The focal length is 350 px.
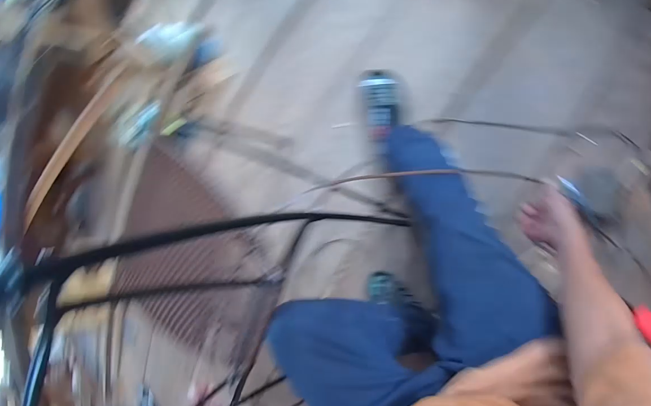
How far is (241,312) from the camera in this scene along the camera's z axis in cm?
51.6

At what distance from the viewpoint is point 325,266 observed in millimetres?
980

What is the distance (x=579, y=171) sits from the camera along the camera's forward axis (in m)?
0.661

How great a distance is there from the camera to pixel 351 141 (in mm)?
870

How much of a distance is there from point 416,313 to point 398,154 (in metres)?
0.357

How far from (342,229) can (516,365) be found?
64.5cm

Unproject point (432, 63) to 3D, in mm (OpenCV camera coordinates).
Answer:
(251, -362, 801)

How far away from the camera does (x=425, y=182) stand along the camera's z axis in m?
0.607

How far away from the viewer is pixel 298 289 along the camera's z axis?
1.026m

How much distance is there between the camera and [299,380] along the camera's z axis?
1.621ft

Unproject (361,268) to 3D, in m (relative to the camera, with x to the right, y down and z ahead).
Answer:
(0.094, 0.175, 0.907)

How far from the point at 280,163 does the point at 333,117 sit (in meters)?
0.187

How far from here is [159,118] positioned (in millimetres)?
1048

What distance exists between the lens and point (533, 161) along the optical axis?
700mm

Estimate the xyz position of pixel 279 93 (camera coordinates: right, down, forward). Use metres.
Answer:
(-0.157, -0.351, 1.072)

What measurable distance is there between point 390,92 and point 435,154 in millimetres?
243

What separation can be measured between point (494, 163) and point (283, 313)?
56.3 centimetres
